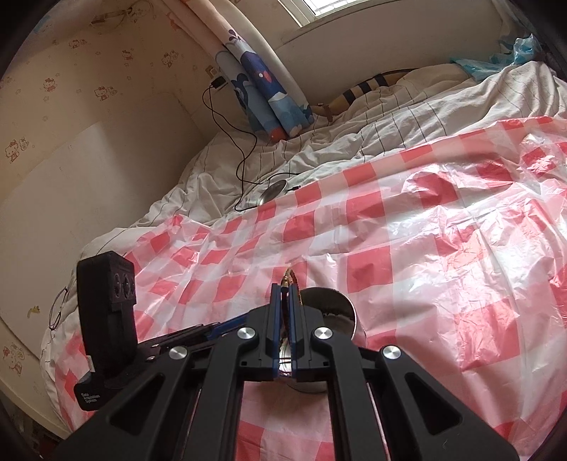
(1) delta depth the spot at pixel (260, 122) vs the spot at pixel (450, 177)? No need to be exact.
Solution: Approx. 19 inches.
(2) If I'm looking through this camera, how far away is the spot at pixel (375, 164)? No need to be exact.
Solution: Approx. 14 inches.
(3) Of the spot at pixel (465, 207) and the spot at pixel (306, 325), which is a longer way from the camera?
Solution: The spot at pixel (465, 207).
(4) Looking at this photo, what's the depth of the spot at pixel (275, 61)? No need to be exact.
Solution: Approx. 25 inches.
